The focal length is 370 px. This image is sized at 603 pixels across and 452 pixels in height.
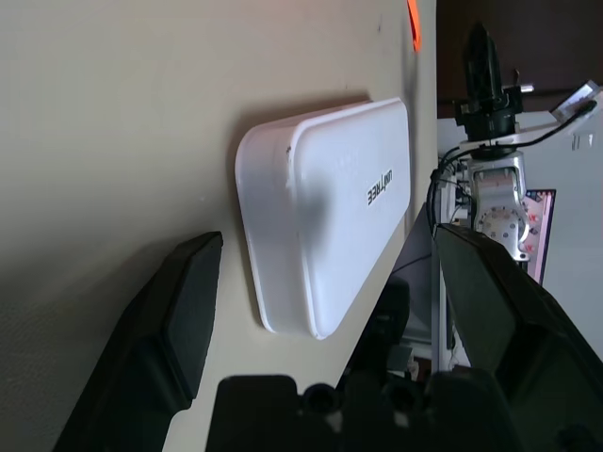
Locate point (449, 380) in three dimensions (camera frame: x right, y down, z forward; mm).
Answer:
(24, 25, 61)

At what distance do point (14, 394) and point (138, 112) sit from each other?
7.1cm

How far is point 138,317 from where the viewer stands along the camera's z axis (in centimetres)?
7.8

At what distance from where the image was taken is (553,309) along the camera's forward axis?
0.075 metres

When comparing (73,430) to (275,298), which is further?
(275,298)

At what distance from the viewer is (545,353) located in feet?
0.231

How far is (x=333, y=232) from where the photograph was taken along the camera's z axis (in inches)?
6.01

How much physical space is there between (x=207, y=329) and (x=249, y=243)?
0.153 feet

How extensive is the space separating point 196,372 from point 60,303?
0.035 metres

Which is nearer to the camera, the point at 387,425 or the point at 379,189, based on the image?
the point at 387,425

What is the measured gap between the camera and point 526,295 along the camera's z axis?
0.256 feet

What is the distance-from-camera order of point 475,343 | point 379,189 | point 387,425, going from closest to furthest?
point 387,425
point 475,343
point 379,189

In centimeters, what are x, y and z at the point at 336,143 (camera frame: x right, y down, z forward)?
(1.4, -3.4, 15.0)

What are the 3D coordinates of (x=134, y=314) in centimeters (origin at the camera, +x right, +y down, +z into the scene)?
(-3.6, 1.9, 8.0)

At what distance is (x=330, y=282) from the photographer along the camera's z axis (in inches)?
6.03

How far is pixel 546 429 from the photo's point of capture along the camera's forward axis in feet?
0.224

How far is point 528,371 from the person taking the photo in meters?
0.074

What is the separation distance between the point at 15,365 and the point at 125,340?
0.025 meters

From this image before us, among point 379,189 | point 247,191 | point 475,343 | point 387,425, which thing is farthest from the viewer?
point 379,189

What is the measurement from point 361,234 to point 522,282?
106mm

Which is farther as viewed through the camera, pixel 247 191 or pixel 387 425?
pixel 247 191

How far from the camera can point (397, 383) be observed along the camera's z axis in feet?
0.199

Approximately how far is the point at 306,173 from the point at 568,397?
0.300ft
